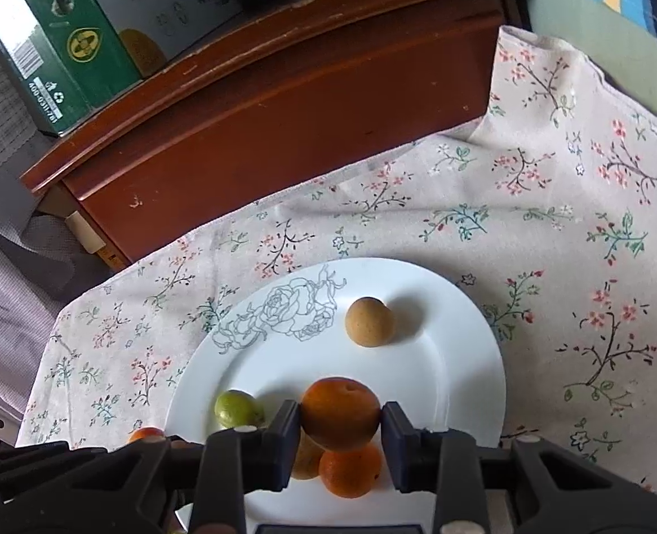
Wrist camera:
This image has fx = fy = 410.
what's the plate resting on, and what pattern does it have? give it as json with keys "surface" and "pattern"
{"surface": "cloth", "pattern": "floral"}
Kindly provide the distance between the orange at pixel (351, 472) and the plate at pixel (457, 373). Answer in m. Reply in plain English.
Somewhere around 0.074 meters.
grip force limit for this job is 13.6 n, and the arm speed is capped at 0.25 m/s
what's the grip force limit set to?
13.6 n
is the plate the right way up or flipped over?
right way up
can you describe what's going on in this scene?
a black gripper is reaching over a white plate with a rose design, with an orange fruit between its jaws. other round fruit-like items in orange, green and brown are on the plate, which sits on a flowery cloth. behind it there's a reddish-brown wooden piece of furniture with a green box on top.
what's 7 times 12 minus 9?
75
Find the distance between point (355, 0) and the camera. Answer in m. Reply in plain English.
0.256 meters or so.
